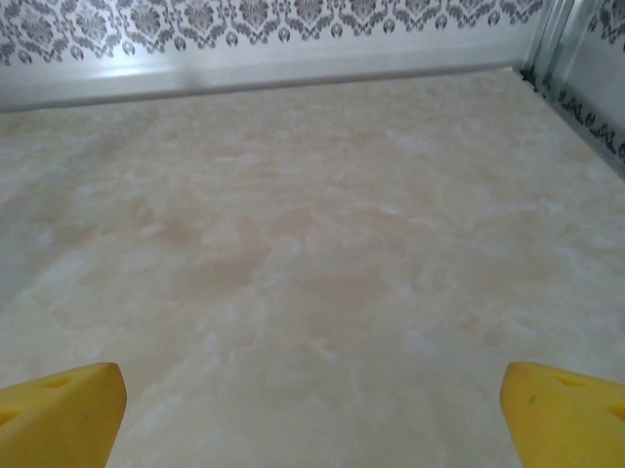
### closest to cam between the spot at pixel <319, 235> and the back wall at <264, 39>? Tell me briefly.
Looks like the spot at pixel <319, 235>.

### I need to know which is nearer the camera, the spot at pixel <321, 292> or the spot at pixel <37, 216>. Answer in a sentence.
Pretty sure it's the spot at pixel <321, 292>.

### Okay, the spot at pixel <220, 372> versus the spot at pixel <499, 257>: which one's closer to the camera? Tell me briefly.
The spot at pixel <220, 372>, I think.

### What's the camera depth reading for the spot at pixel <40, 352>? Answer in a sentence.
The spot at pixel <40, 352> sits about 21.8 centimetres away.

